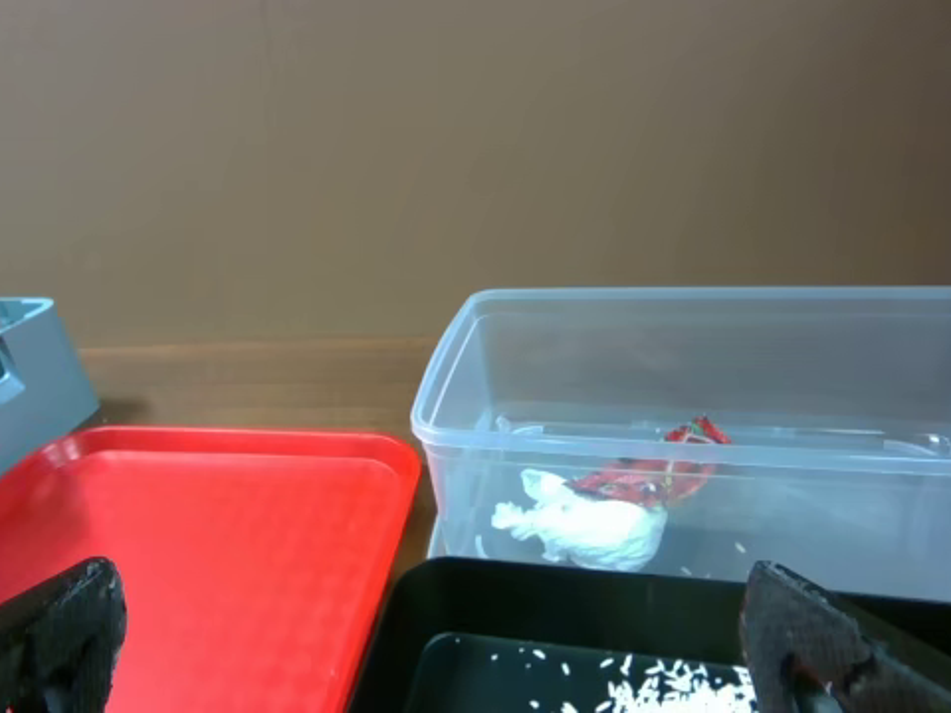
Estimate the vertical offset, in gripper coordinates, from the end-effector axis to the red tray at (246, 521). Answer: down by 19.1cm
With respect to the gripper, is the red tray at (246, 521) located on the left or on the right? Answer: left
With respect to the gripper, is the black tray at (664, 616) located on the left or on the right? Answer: right
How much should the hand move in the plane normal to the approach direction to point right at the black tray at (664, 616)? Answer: right by 10.2cm; down by 15.2cm
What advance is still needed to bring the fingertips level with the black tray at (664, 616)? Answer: 13.8cm
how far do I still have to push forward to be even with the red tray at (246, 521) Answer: 25.0cm
